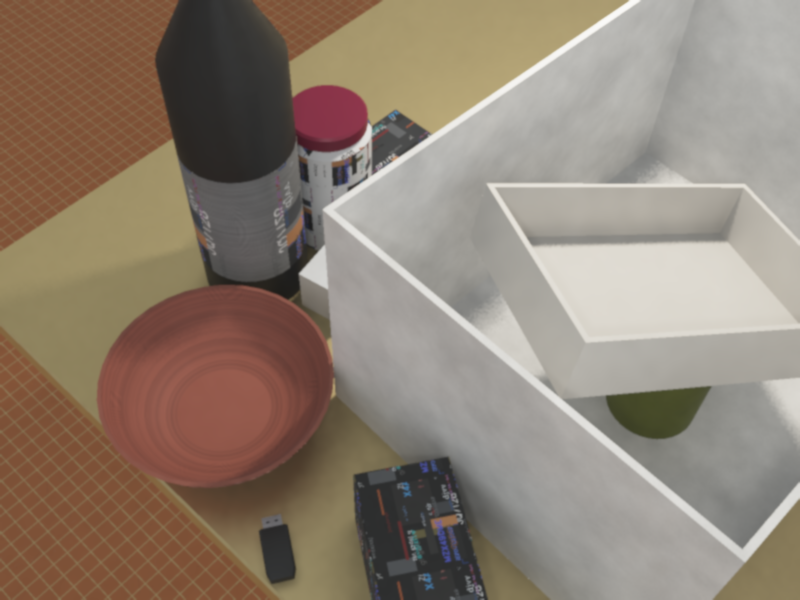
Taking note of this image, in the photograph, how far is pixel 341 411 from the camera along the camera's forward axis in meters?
0.729

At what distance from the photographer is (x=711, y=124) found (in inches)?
32.30

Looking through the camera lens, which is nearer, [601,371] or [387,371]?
[601,371]

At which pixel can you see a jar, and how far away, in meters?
(330,150), 0.719 meters

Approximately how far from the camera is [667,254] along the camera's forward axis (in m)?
0.694

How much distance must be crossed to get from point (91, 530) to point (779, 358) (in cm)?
120.4

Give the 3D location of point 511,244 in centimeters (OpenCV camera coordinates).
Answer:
(7.2, -3.6, 60.4)

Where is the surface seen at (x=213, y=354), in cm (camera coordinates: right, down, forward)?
(-15.0, 4.4, 74.9)

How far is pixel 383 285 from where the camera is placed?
55.7cm

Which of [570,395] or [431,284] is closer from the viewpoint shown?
[570,395]

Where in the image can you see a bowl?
[215, 386]

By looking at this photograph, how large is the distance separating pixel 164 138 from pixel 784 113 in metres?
1.509

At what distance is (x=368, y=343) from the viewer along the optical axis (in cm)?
62.6

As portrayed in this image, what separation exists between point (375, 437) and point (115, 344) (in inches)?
8.22

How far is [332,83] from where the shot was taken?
95.3 centimetres

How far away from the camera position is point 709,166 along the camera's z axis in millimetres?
850

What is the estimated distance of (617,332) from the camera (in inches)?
23.99

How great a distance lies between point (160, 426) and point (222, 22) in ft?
1.010

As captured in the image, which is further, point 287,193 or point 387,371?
point 287,193
